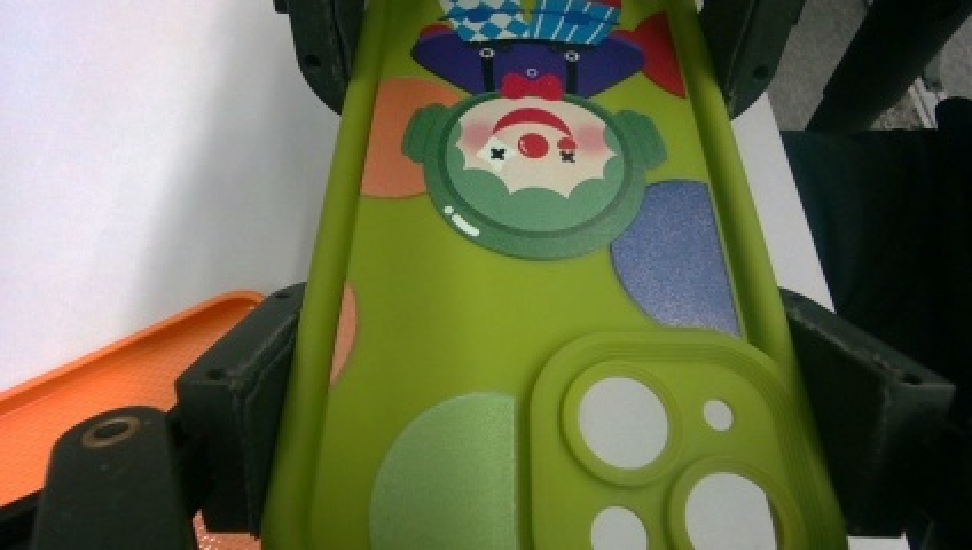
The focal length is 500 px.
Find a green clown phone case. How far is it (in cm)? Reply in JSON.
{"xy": [516, 344], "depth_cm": 6.3}
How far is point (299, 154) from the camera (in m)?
0.182
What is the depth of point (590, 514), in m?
0.054
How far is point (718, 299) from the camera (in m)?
0.066
